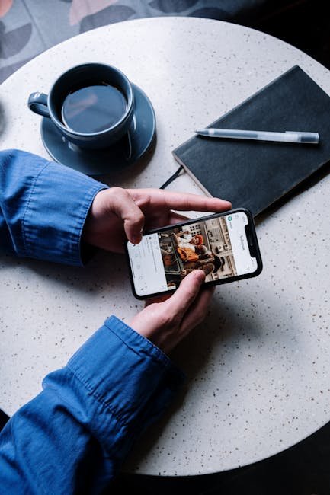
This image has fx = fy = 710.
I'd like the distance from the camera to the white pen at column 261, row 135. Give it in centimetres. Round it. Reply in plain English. The white pen at column 261, row 135 appears at a camera distance of 86 centimetres.
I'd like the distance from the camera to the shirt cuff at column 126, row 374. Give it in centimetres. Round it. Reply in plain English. The shirt cuff at column 126, row 374 appears at a camera distance of 76 centimetres.
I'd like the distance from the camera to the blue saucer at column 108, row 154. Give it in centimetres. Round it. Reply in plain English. The blue saucer at column 108, row 154 appears at a camera distance of 86 centimetres.
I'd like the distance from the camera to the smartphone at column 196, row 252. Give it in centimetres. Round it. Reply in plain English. The smartphone at column 196, row 252 appears at a camera distance of 81 centimetres.
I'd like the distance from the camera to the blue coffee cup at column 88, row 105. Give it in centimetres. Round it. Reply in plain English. The blue coffee cup at column 88, row 105 appears at a camera distance of 84 centimetres.
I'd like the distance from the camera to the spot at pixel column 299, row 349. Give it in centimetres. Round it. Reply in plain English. The spot at pixel column 299, row 349 appears at a camera distance of 81 centimetres.
